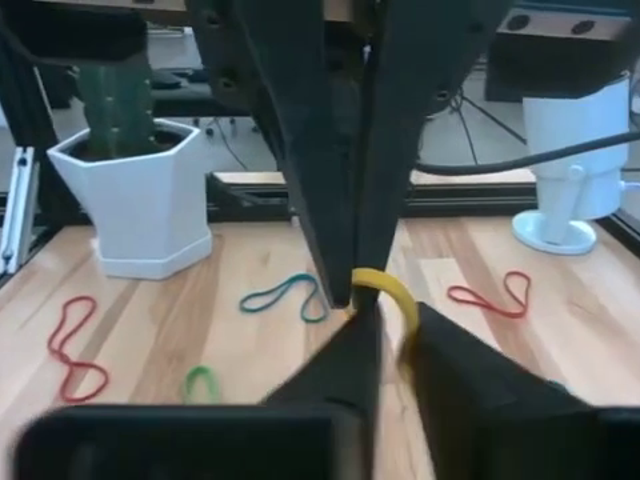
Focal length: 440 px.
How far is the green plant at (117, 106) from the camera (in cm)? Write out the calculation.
Physical span ≈ 6.4 cm
Edges: (84, 110), (153, 102)
Span in pixels = √((153 - 84)² + (110 - 102)²) = 69 px
Distance from the camera = focal length · physical span / span in pixels = 440 · 6.4 / 69 = 40.8 cm
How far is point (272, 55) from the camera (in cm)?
9.0
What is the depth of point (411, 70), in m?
0.094
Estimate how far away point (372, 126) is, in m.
0.094
